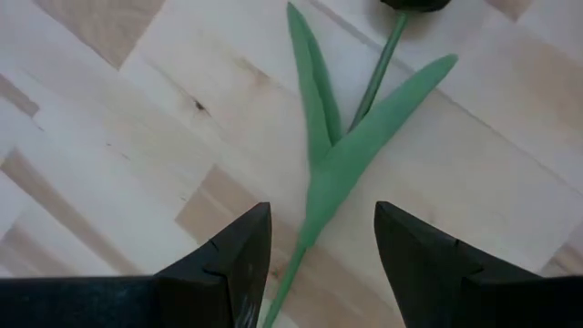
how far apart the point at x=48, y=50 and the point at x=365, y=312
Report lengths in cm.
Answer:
It's about 22.3 cm.
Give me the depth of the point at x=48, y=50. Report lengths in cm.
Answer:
About 16.4 cm from the camera.
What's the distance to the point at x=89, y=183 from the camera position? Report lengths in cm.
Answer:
That's 16.3 cm.
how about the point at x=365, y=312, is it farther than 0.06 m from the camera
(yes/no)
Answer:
Yes
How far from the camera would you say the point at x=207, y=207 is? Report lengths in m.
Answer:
I'd estimate 0.155 m.
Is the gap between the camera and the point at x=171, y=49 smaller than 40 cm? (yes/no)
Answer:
Yes
